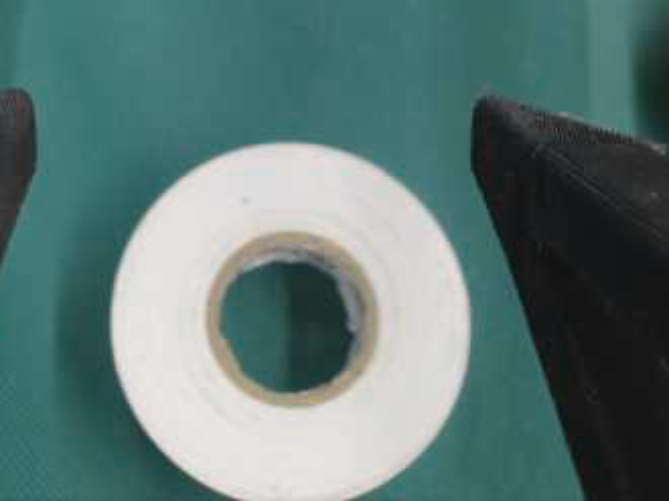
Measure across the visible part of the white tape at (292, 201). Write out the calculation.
Physical size ≈ 7.6 cm
Edges: (110, 324), (469, 324)
Size in the image = 469 − 110 = 359 px
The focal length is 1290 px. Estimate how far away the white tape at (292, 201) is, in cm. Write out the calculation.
Depth = focal length × physical size / size in the image = 1290 × 7.6 / 359 = 27.3 cm
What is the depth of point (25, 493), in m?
0.276
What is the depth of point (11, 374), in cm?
28.4
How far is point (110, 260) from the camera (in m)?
0.293
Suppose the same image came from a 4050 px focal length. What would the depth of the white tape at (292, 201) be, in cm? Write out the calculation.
Depth = focal length × physical size / size in the image = 4050 × 7.6 / 359 = 85.7 cm
